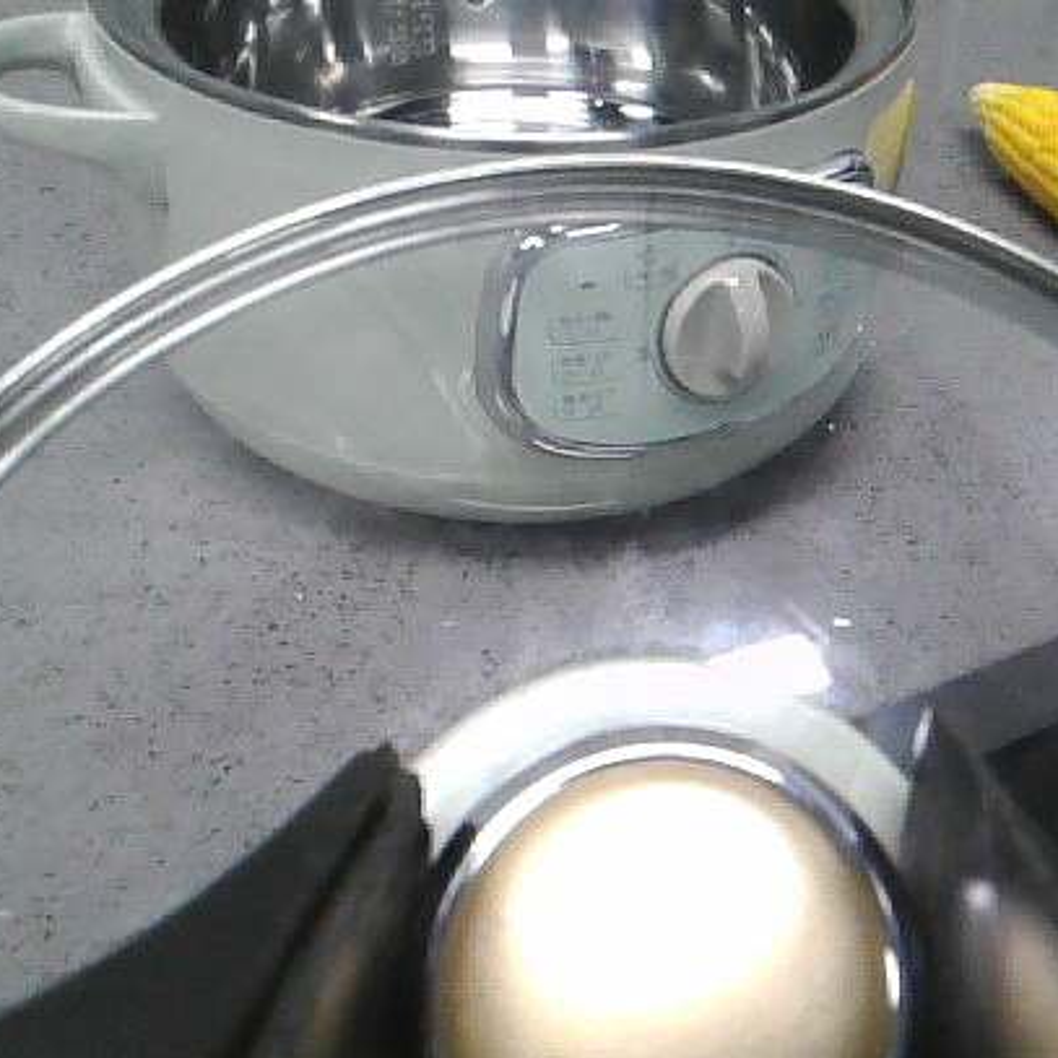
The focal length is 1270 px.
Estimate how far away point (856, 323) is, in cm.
38.7
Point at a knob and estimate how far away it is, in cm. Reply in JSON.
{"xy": [726, 326], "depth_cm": 32.8}
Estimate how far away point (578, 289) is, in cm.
31.5
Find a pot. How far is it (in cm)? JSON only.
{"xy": [593, 375], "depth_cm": 33.4}
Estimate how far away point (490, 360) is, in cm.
33.0
